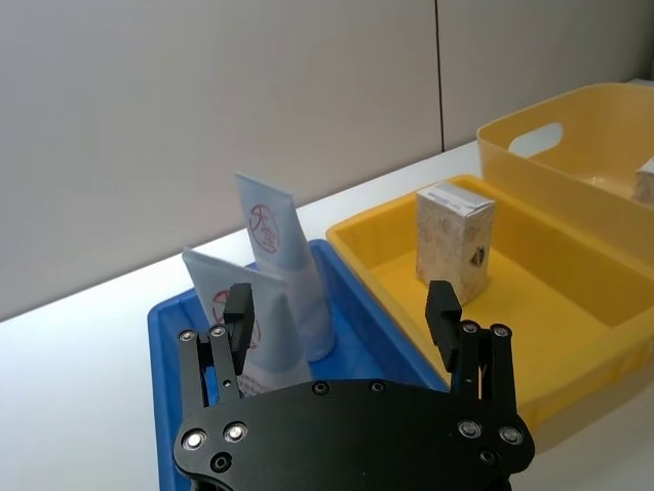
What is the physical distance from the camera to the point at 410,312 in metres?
0.387

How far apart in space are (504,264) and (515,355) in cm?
10.9

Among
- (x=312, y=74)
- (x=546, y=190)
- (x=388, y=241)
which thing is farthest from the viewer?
(x=312, y=74)

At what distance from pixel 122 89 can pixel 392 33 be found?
35.2cm

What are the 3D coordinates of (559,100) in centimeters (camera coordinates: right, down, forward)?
(25.9, -16.2, 44.7)

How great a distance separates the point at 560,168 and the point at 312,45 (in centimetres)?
34.1

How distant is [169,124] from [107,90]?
0.229 ft

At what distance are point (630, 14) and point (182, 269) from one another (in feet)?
2.851

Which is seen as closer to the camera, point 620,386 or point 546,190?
point 620,386

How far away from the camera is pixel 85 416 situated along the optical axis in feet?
1.119

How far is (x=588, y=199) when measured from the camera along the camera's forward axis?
0.314m

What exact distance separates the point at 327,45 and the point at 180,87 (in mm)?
191

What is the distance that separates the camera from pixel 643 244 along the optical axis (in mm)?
287

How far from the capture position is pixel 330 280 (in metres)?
0.400

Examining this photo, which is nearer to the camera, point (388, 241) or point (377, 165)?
point (388, 241)

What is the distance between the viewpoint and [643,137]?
425mm

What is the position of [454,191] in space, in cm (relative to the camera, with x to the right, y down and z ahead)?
(11.3, -4.8, 35.9)

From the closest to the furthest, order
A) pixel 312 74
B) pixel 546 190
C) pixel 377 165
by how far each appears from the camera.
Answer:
pixel 546 190 → pixel 312 74 → pixel 377 165

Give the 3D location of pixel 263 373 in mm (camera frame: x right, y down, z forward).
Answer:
(-36, 73, 231)

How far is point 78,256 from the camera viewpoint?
1.567 ft

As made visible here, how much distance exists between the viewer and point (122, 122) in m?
0.436

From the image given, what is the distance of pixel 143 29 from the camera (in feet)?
1.333

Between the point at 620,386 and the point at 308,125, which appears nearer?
the point at 620,386
